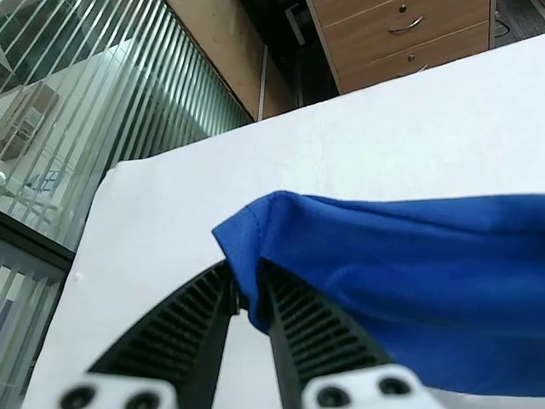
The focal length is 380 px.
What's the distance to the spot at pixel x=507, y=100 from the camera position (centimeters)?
about 45.2 centimeters
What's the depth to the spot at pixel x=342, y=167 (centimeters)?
about 49.0 centimeters
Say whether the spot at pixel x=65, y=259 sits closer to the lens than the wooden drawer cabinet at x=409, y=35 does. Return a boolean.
true
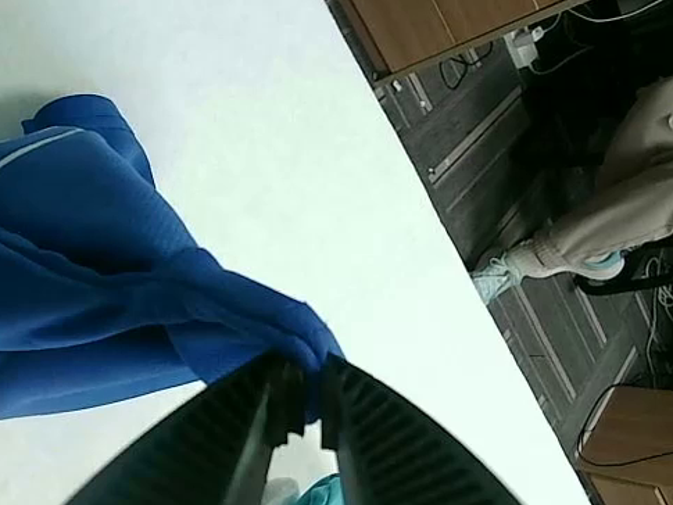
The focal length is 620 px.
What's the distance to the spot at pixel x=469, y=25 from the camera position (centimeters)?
about 119.8 centimeters
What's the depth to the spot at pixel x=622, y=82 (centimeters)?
about 163.7 centimeters
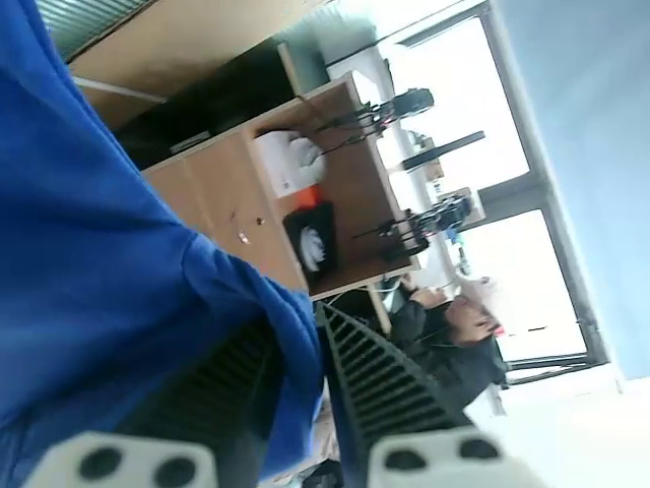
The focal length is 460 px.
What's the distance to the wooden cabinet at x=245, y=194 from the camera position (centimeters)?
about 125.4 centimeters
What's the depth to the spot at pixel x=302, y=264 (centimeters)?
about 128.4 centimeters
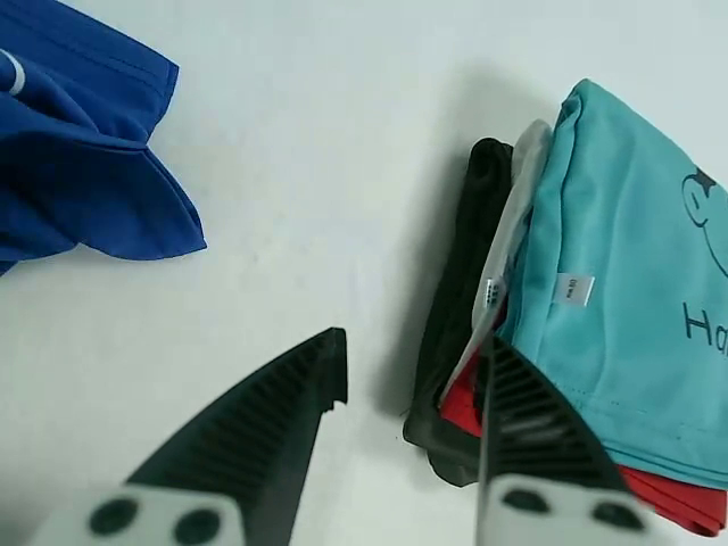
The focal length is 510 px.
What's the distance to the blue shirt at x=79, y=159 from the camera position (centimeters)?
about 21.2 centimeters
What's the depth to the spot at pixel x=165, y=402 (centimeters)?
about 24.3 centimeters
